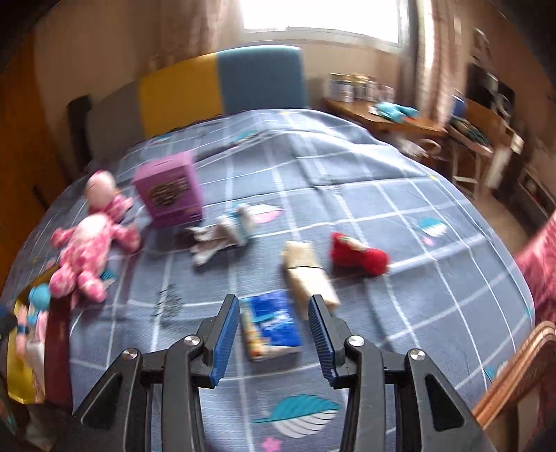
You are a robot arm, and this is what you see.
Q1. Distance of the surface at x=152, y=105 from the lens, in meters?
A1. 0.686

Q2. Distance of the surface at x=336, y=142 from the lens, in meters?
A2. 0.488

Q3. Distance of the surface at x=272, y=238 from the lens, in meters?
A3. 0.332

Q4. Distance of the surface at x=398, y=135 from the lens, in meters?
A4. 0.775

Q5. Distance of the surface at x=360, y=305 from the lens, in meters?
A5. 0.241

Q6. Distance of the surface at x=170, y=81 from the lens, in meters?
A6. 0.648

